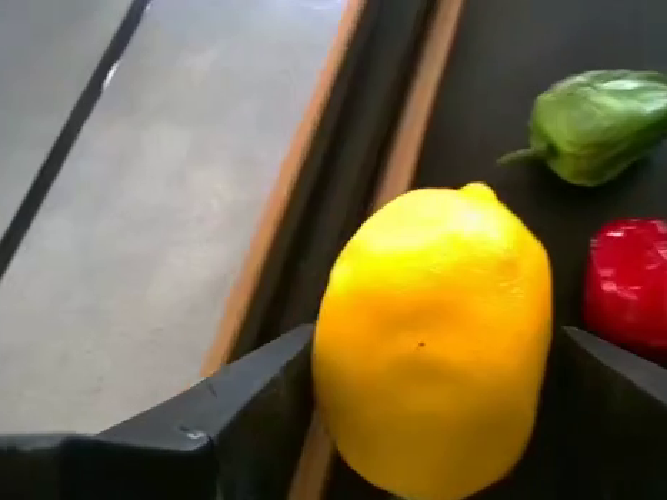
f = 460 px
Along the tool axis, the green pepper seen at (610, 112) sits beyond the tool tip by 0.031 m.
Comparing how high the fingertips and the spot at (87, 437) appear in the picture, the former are higher.
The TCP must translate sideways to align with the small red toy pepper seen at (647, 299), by 0.047 m to the right.
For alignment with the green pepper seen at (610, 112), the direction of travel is right.
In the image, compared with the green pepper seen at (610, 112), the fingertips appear lower.
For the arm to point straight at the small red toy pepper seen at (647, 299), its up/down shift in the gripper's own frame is 0.011 m up.
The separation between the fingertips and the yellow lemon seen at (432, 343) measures 0.022 m.
